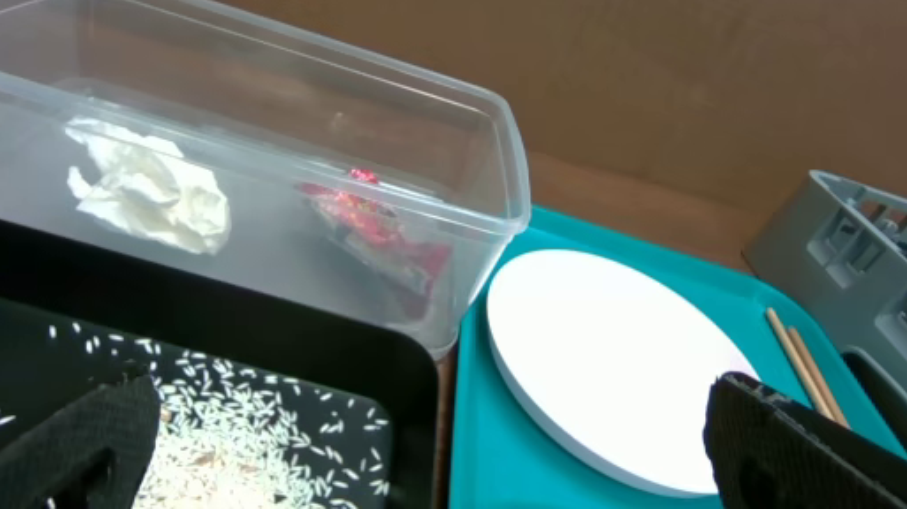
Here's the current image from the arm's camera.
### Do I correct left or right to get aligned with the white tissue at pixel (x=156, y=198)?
Left

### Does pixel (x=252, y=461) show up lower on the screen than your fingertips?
Yes

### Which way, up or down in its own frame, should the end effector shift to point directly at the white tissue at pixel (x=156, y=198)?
Down

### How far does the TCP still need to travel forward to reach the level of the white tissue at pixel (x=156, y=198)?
172 millimeters

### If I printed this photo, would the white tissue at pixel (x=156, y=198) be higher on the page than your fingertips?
Yes

